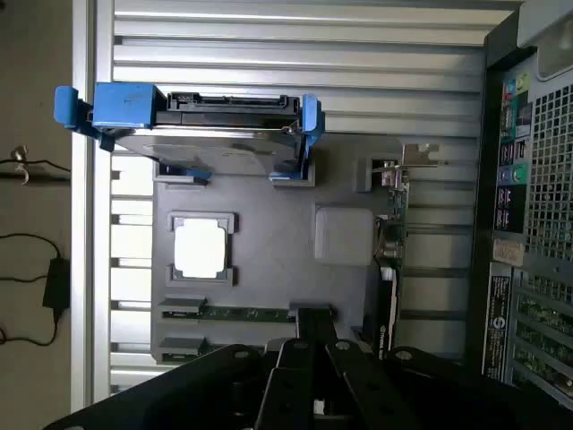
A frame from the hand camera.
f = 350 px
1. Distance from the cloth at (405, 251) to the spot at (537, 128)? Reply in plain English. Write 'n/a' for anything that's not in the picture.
n/a
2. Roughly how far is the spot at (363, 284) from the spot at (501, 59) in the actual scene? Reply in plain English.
About 21.0 centimeters, straight-line.
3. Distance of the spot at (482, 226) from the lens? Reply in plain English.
Looks like 29.4 centimeters.
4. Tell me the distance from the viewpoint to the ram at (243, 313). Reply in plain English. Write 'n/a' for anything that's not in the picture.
It's 30.9 centimeters away.
